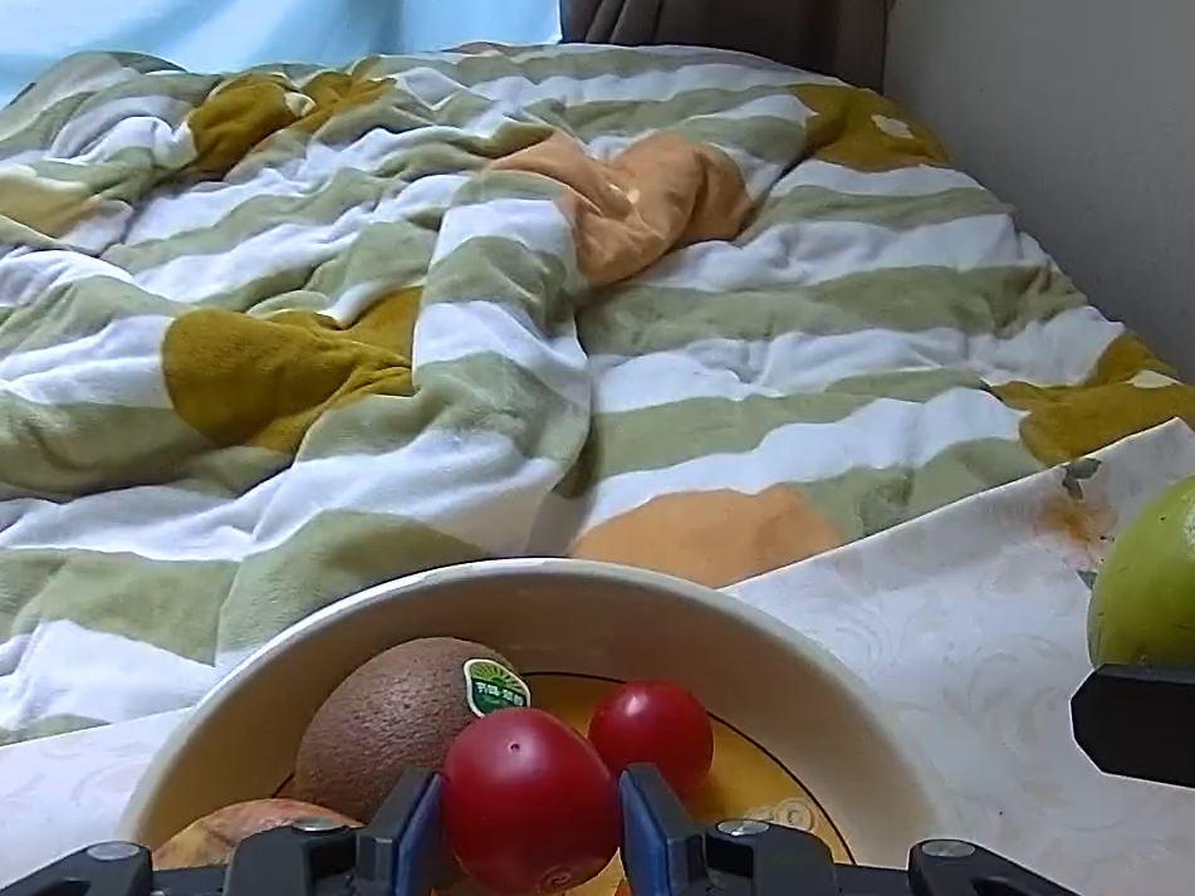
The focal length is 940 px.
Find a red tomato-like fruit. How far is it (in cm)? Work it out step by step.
Pixel: (529, 802)
Edges: (515, 709), (543, 893)
Apparent span = sqrt((543 - 515)**2 + (893 - 709)**2) = 186 px
True span ~ 2.9 cm
Depth = focal length * true span / apparent span = 940 * 2.9 / 186 = 14.7 cm
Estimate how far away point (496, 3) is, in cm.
118.5
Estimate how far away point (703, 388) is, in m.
0.630
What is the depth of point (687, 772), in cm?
21.8
